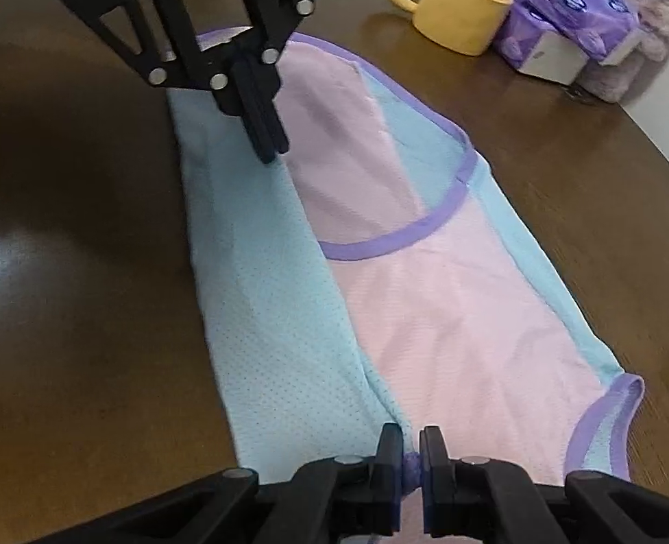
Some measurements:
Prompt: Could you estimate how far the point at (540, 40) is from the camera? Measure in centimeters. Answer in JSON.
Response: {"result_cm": 50.7}

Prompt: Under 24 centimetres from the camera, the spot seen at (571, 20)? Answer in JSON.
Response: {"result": false}

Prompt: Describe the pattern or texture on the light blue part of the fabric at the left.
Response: The light blue fabric is covered in tiny, evenly spaced dots.

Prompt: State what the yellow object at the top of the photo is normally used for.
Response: Holding drinks

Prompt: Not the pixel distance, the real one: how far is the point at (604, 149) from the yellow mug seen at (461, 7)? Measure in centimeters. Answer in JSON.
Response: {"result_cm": 22.5}

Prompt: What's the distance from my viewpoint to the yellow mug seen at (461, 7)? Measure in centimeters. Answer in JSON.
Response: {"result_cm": 48.6}

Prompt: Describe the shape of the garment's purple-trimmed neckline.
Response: The neckline is a rounded, curved scoop.

